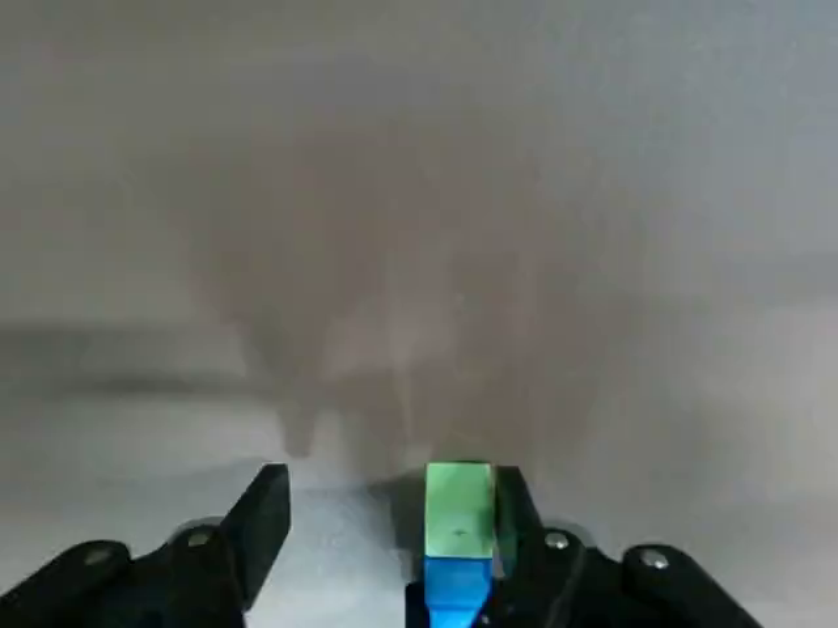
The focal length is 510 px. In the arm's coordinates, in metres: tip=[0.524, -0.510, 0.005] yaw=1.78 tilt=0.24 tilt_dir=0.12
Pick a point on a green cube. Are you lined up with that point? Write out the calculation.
Green cube: pixel (460, 508)
Going straight down, the gripper lands at: (395, 480)
Error right in the picture ≈ 0.021 m
Error up in the picture ≈ -0.004 m
Picture right, in the arm's axes = (cos(yaw), sin(yaw)) = (cos(1.78), sin(1.78)) = (-0.208, 0.978)
Picture up, in the arm's axes = (-sin(yaw), cos(yaw)) = (-0.978, -0.208)
Move = error right × picture right + error up × picture up = 0.021 × (-0.208, 0.978) + (-0.004) × (-0.978, -0.208) = (0.000, 0.021) m
Target = tip + move = (0.524, -0.510) + (0.000, 0.021) = (0.524, -0.489) m
Distance to move = √(0.000² + 0.021²) = 0.021 m
Lined up (within 0.02 m)? 0.021 ≥ 0.02, so no
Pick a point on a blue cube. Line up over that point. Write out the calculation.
Blue cube: pixel (457, 588)
Going straight down, the gripper lands at: (395, 480)
Error right in the picture ≈ 0.020 m
Error up in the picture ≈ -0.024 m
Picture right, in the arm's axes = (cos(yaw), sin(yaw)) = (cos(1.78), sin(1.78)) = (-0.208, 0.978)
Picture up, in the arm's axes = (-sin(yaw), cos(yaw)) = (-0.978, -0.208)
Move = error right × picture right + error up × picture up = 0.020 × (-0.208, 0.978) + (-0.024) × (-0.978, -0.208) = (0.019, 0.025) m
Target = tip + move = (0.524, -0.510) + (0.019, 0.025) = (0.543, -0.485) m
Distance to move = √(0.019² + 0.025²) = 0.031 m
Lined up before moving (within 0.02 m)? 0.031 ≥ 0.02, so no
